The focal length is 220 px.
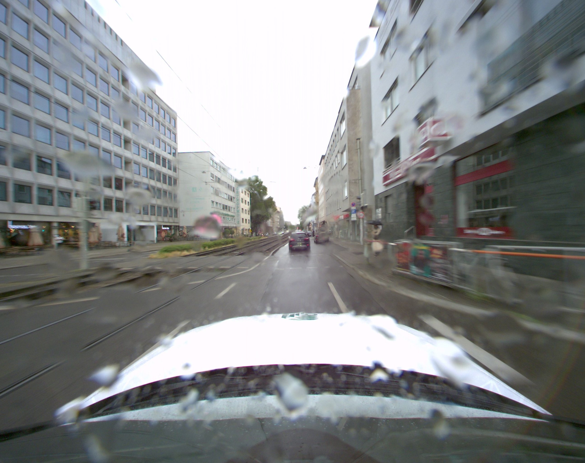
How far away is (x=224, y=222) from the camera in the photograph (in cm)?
5859

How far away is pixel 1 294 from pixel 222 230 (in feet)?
134

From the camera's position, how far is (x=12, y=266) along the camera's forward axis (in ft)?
43.5

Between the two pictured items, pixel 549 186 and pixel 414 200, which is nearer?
pixel 549 186

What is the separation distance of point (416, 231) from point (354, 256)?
4097 millimetres

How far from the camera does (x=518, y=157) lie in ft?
19.5

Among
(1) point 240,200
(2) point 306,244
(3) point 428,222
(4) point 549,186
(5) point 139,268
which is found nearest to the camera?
(4) point 549,186

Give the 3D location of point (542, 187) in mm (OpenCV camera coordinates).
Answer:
(5996, -1020, 5350)

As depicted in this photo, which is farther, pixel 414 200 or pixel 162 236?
pixel 162 236

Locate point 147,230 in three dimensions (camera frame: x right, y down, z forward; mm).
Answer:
(-24658, 26, 36211)

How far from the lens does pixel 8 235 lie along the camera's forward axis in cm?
2071

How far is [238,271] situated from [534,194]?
8954mm

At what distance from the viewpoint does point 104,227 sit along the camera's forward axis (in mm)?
29892

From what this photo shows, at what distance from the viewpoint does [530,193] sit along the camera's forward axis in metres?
5.65

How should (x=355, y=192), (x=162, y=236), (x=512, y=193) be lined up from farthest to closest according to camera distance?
(x=162, y=236), (x=355, y=192), (x=512, y=193)

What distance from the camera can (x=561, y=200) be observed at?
16.3 ft

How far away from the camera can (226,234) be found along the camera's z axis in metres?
61.4

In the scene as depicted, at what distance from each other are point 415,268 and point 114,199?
40.7m

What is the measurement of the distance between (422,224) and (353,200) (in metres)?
8.88

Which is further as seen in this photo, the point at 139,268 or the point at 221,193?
the point at 221,193

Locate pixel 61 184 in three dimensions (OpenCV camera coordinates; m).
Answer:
(-26.98, -5.19, 25.08)

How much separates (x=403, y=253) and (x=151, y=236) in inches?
1587

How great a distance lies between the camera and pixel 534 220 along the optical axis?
5561 millimetres
